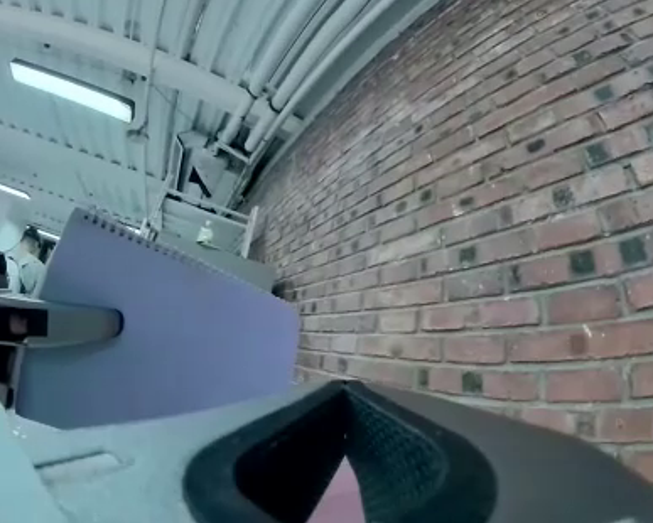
farthest of point (339,211) and point (230,164): point (230,164)
distance from camera to point (115,311) (centimeters): 18
range point (395,366) to point (115,311) (centimeters): 51
point (275,93) distance from lens (centimeters): 133
depth to point (395,366) (centimeters): 52
point (561,272) distance from lens (centimeters): 30
